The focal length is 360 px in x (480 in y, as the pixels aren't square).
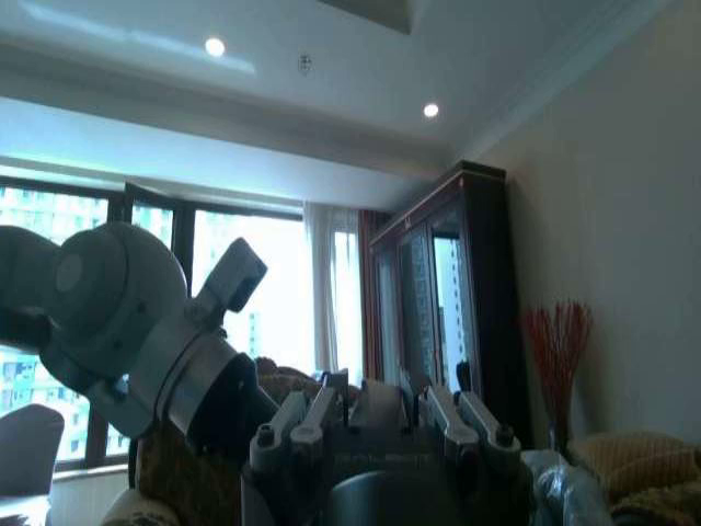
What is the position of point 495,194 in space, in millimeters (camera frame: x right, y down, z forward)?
(1040, -420, 2633)

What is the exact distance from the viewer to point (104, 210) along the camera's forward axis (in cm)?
341.5

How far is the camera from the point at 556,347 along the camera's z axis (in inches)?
83.74

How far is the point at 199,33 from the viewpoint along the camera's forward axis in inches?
83.72

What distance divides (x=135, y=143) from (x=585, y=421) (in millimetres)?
3353

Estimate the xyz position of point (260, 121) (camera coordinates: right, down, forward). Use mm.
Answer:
(-745, -876, 2784)

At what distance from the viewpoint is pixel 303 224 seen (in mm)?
4004

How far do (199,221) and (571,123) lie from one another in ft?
11.066

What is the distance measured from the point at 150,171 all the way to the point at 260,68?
1.368 m

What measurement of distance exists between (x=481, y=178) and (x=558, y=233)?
23.40 inches

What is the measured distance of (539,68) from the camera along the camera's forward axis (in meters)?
2.392

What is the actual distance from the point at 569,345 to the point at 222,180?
289.5 cm

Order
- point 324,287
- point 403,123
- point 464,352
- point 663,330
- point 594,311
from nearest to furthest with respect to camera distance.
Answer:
point 663,330 → point 594,311 → point 464,352 → point 403,123 → point 324,287

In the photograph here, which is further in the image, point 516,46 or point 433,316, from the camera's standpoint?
point 433,316

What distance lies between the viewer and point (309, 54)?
2.300 metres

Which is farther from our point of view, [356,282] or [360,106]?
[356,282]

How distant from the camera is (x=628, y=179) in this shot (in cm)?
191.0

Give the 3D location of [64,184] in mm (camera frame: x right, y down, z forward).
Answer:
(-2739, -603, 3308)

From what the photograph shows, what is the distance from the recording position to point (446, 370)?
2633 mm

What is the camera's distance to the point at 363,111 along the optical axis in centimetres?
282.7

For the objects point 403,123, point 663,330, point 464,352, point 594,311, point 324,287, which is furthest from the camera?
point 324,287

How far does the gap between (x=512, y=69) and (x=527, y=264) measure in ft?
3.354

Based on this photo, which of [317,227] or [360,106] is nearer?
[360,106]
